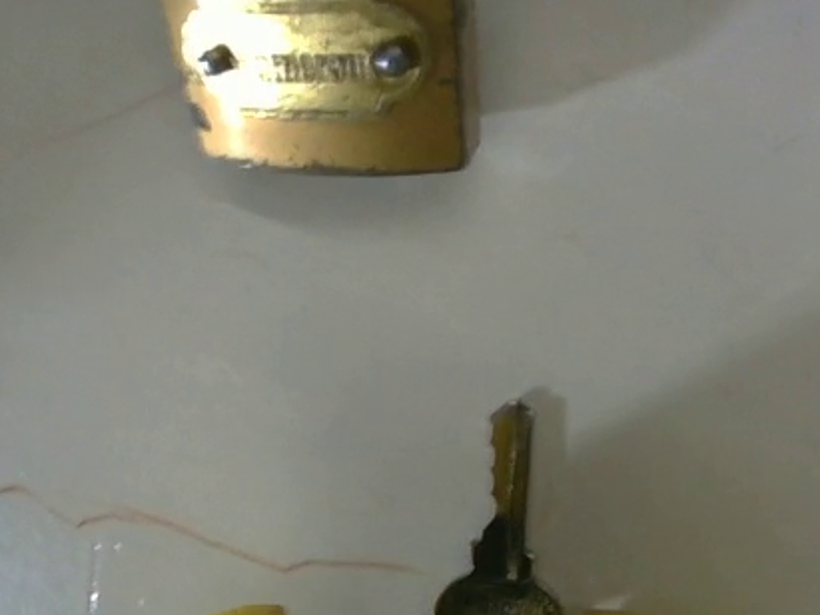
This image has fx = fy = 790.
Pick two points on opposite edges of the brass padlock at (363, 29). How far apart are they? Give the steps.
Real size ≈ 2.9 cm
Edges: (170, 29), (473, 29)
Apparent size = 473 - 170 = 303 px
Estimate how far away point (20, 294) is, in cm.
10.5
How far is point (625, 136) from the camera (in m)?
0.082
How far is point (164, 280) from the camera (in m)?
0.099
